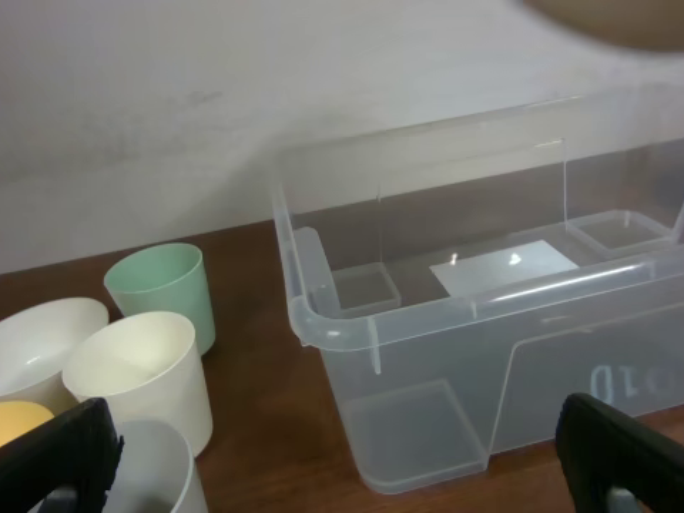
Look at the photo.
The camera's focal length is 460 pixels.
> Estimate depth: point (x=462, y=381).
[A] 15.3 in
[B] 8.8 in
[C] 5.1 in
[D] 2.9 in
B
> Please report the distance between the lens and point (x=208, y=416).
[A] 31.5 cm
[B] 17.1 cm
A
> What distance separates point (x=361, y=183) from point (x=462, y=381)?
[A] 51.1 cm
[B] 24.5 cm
B
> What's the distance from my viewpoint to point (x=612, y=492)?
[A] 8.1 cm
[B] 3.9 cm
A
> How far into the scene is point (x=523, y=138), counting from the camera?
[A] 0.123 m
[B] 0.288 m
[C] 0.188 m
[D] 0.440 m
D
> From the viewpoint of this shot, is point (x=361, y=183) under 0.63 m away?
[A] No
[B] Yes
B
